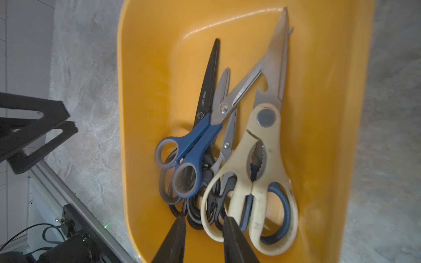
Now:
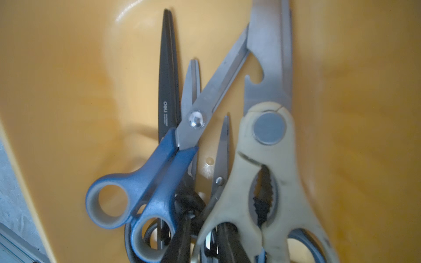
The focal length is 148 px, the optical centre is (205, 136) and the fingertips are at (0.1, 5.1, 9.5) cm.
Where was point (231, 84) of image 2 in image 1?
[247, 90]
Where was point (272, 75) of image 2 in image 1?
[272, 88]
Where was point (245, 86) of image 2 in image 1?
[256, 93]
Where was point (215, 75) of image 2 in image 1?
[239, 84]
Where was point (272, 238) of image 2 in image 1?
[258, 186]
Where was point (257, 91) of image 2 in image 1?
[263, 96]
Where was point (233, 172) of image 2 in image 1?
[241, 141]
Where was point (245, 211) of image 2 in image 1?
[244, 166]
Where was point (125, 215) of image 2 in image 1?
[174, 161]
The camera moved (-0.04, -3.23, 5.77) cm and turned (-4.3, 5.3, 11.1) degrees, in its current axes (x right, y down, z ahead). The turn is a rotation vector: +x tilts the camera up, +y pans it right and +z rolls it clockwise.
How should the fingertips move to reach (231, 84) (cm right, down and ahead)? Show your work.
In image 1: (247, 90)
Lens distortion: small, but non-square pixels can throw off triangulation
Depth ~ 9.0 cm
Right of the camera ~ 1.6 cm
Down from the camera ~ -3.0 cm
From the fingertips = (right, down, depth) - fingertips = (1.6, -3.0, 9.0) - (0.1, 5.1, 9.5) = (1.5, -8.1, -0.5) cm
Between the fingers? no
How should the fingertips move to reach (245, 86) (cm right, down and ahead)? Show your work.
In image 1: (256, 93)
Lens distortion: small, but non-square pixels can throw off triangulation
Depth ~ 8.1 cm
Right of the camera ~ 2.2 cm
Down from the camera ~ -2.5 cm
From the fingertips = (right, down, depth) - fingertips = (2.2, -2.5, 8.1) - (0.1, 5.1, 9.5) = (2.1, -7.6, -1.4) cm
Between the fingers? no
